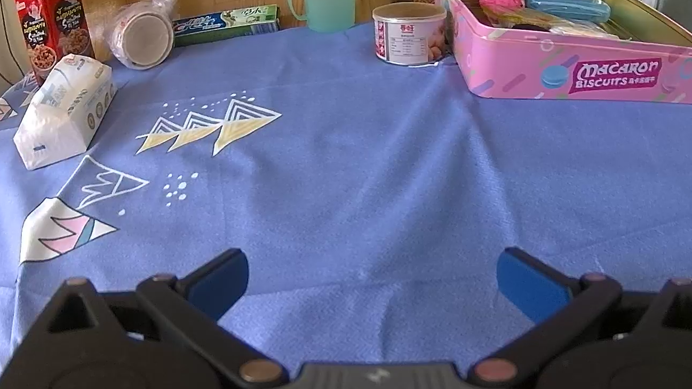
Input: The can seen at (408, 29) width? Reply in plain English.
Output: The real-world width of the can seen at (408, 29) is close to 7.8 cm.
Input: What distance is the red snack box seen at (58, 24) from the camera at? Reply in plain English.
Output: The z-distance from the camera to the red snack box seen at (58, 24) is 40.6 cm.
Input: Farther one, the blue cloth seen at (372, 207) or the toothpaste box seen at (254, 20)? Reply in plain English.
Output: Of the blue cloth seen at (372, 207) and the toothpaste box seen at (254, 20), the more remote from the camera is the toothpaste box.
